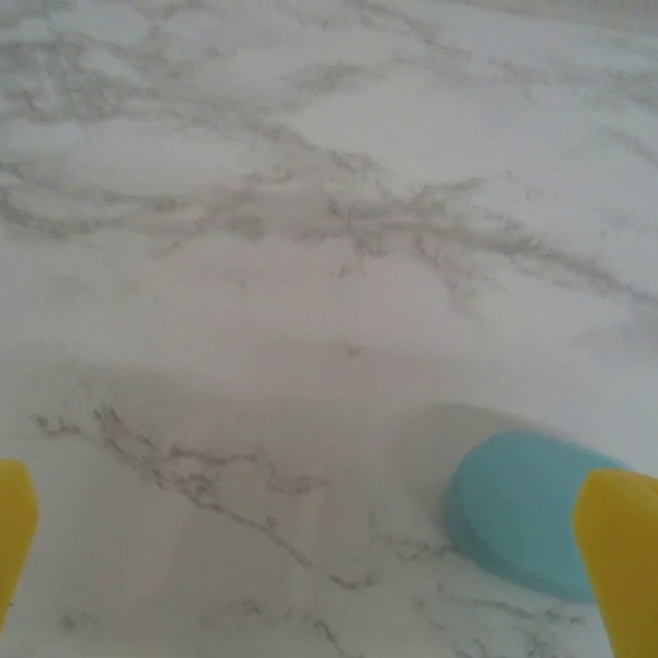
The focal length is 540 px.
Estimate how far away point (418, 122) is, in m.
0.28
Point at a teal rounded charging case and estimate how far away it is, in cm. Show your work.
Pixel: (513, 490)
Endpoints: (509, 580), (550, 437)
Span in the image = sqrt((550 - 509)**2 + (580 - 437)**2) = 149 px
Physical span ~ 4.2 cm
Depth = focal length * physical span / span in the image = 540 * 4.2 / 149 = 15.2 cm
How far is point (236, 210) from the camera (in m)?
0.23
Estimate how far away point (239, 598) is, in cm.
15.1
